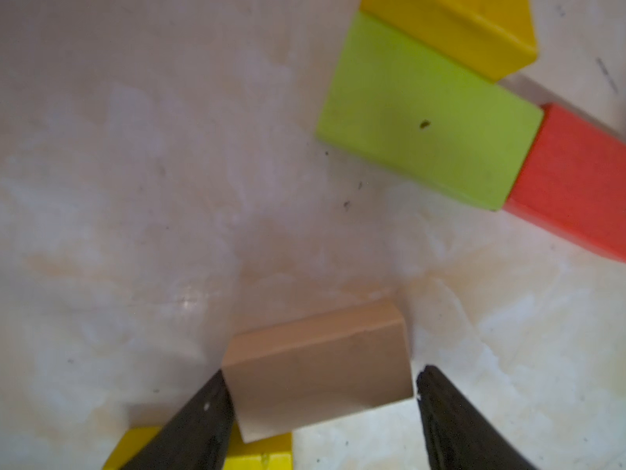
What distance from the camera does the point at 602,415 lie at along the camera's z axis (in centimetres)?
11.4

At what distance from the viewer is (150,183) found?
0.278 feet

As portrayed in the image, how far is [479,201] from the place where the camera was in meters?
0.076

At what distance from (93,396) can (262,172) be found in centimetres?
9.6

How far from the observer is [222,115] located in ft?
0.268

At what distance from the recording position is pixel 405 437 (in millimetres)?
110

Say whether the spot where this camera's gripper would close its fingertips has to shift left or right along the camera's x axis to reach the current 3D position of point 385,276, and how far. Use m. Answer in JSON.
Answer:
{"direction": "right", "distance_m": 0.021}

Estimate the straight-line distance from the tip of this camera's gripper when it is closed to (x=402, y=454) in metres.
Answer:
0.053

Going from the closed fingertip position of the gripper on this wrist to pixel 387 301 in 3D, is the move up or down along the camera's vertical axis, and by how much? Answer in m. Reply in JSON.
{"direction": "up", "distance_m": 0.027}

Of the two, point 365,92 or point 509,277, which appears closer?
point 365,92

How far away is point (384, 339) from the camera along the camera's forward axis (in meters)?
0.084

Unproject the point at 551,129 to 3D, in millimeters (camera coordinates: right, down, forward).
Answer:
(70, -29, 74)

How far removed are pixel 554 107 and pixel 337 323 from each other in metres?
0.089

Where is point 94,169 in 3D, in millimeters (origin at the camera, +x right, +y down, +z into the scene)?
(-66, -18, 83)

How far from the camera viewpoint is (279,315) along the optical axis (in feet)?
0.314

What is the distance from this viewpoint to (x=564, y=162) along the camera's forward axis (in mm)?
76

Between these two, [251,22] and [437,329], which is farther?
[437,329]

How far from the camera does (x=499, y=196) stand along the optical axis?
76mm

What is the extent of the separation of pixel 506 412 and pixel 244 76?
15.9 cm

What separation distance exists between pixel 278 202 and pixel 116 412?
0.093m

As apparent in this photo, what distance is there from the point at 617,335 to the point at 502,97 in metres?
0.114

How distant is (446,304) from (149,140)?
0.114 meters

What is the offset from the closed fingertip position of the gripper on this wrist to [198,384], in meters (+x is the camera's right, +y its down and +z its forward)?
(-0.047, 0.002, 0.004)

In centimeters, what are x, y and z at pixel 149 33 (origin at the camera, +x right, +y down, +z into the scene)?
(-4.6, -5.3, 7.7)
